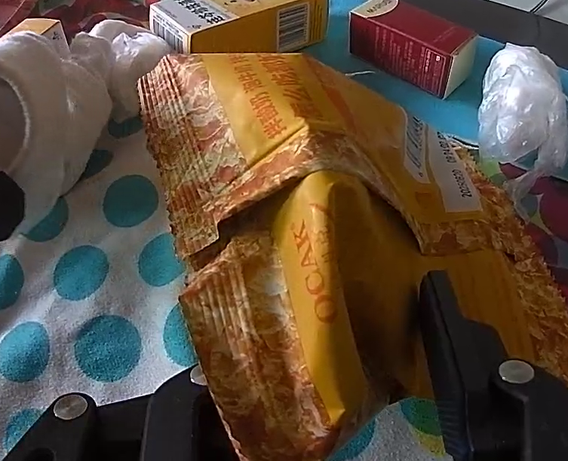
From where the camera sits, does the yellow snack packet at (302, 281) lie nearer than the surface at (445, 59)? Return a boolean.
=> True
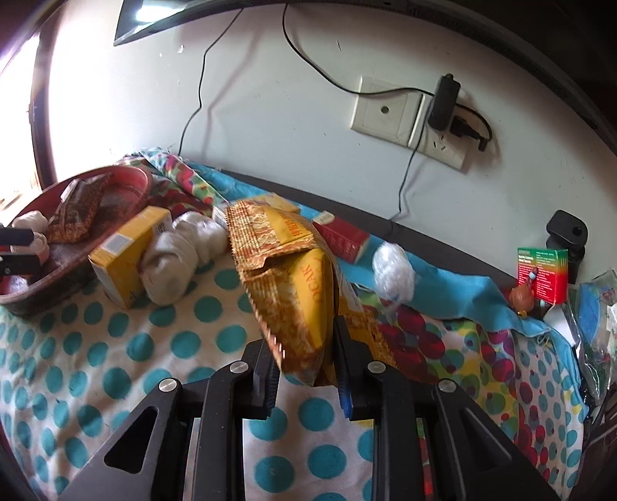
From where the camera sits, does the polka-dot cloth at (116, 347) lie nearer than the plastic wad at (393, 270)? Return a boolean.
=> True
